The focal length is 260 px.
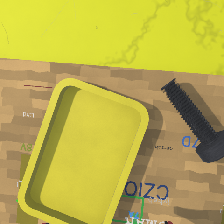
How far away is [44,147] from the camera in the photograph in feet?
0.79

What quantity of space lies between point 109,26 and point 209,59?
0.09 meters

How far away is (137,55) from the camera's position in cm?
23.6

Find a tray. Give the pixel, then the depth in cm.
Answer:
[82,155], 24.0 cm

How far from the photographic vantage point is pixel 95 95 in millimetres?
237

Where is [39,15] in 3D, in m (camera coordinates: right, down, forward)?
(-0.067, -0.090, 0.243)

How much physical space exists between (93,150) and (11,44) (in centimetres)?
12.5

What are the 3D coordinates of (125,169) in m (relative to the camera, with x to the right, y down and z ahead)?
(0.011, 0.049, 0.224)

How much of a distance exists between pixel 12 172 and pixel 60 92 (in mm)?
93

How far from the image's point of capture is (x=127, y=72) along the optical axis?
236 millimetres

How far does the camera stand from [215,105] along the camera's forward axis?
22.9cm

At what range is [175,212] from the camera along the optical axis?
0.778ft

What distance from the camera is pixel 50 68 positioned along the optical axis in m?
0.24

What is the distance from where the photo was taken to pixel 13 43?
24.7cm

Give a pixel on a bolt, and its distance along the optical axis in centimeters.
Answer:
[199, 126], 21.1 centimeters
